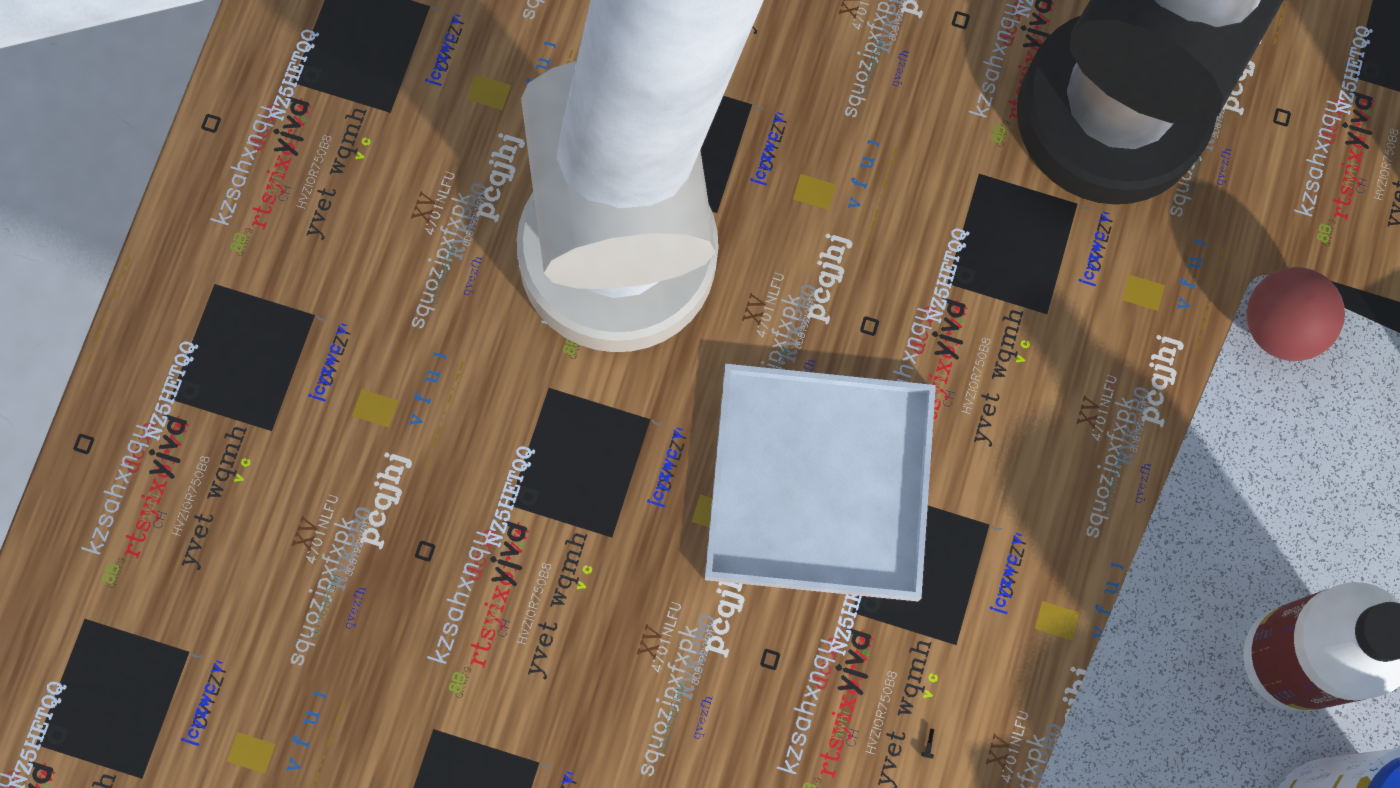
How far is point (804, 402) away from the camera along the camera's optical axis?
1.16 metres

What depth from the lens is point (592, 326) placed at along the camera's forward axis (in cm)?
112.8

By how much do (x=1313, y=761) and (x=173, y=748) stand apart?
0.66m

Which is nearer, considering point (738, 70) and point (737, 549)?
point (737, 549)

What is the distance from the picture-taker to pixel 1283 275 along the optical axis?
1.14 m

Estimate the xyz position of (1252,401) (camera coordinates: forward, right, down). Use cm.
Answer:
(117.0, 33.8, 0.5)

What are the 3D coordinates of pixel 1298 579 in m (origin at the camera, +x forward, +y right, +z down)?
(1.146, 0.359, 0.111)

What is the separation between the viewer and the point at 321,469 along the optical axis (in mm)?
1137

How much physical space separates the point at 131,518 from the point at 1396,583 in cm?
75.4

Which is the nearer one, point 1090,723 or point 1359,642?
point 1359,642

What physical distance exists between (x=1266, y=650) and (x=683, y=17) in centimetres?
55.3

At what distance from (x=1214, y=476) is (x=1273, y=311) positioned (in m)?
0.11

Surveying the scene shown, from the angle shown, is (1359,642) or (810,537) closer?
(1359,642)

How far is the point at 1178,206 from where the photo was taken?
3.932 feet

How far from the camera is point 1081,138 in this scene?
1.17m

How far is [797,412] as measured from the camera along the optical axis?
1.15 m

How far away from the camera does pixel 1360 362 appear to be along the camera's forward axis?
117.9cm
